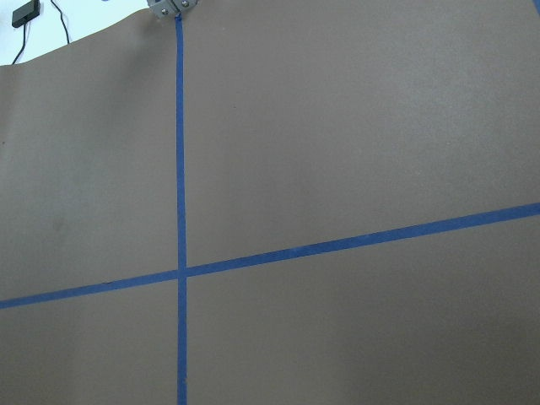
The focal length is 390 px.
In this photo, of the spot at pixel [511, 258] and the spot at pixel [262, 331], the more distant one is the spot at pixel [262, 331].
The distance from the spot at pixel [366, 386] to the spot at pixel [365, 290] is 0.077 m.
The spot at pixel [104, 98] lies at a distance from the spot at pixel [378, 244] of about 0.424 m.
